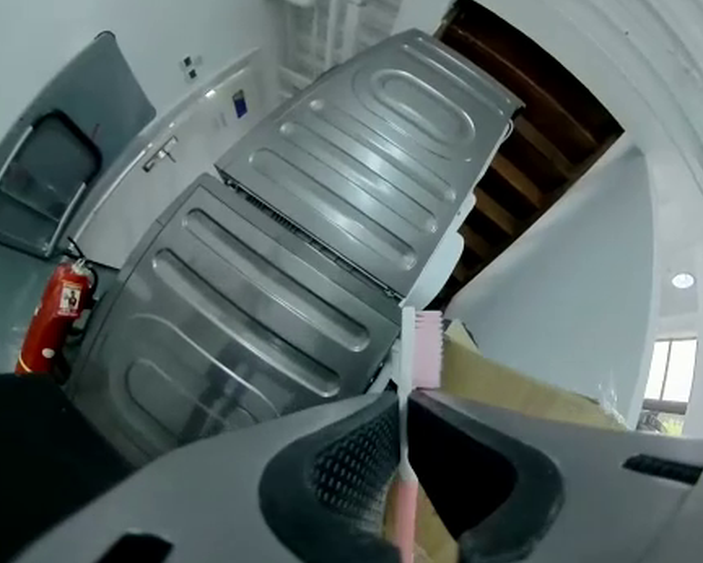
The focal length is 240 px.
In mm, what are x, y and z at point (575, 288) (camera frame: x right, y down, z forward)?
(1090, 43, 910)

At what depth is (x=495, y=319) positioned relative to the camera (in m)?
1.448

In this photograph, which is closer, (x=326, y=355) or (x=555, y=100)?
(x=326, y=355)

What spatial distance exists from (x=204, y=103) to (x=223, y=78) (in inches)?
9.57

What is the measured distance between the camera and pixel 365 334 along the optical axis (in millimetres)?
435

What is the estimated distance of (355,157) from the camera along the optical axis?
48.9cm

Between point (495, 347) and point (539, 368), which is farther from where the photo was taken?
point (495, 347)

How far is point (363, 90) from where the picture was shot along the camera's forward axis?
20.47 inches

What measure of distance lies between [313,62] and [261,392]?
7.992ft

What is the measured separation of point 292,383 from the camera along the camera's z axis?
40.7 cm

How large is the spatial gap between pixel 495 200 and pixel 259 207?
5.367ft

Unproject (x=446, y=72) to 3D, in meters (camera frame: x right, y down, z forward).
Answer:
(0.263, -0.641, 0.570)

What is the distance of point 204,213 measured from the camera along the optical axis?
440mm

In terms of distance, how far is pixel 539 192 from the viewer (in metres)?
1.310

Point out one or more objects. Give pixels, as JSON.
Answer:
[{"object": "pink toothbrush", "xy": [425, 347]}]

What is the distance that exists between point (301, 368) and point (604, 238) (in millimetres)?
1474

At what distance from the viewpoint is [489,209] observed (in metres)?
1.487

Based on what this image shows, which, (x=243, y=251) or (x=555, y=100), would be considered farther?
(x=555, y=100)
